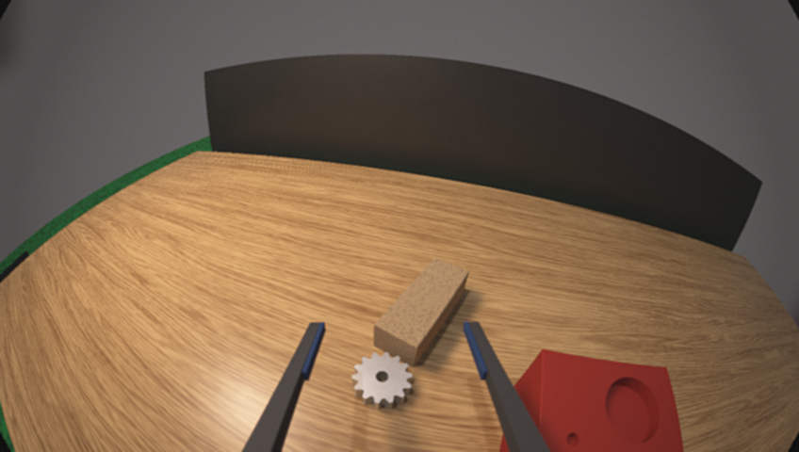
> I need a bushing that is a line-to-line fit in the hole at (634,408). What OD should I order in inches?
approximately 2 inches
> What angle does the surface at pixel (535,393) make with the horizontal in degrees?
approximately 90°
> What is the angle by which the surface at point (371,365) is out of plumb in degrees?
approximately 90°
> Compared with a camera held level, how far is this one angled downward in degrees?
approximately 32°
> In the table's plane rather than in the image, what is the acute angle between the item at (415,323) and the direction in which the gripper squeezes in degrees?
approximately 57°
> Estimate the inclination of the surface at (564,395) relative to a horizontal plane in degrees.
approximately 0°
